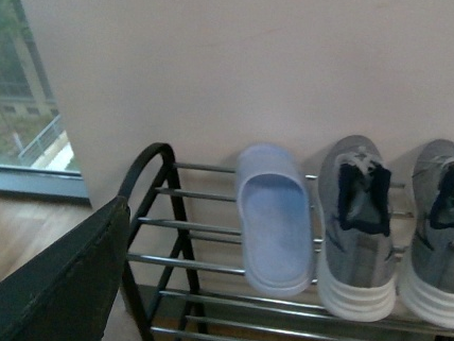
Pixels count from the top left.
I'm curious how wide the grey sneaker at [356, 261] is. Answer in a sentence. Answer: It measures about 2.9 in.
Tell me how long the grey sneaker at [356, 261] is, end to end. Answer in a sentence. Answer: I make the grey sneaker at [356, 261] about 8.5 in.
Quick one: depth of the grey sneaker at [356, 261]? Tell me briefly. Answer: 16.5 in.
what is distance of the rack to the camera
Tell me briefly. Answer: Maybe 32.7 in.
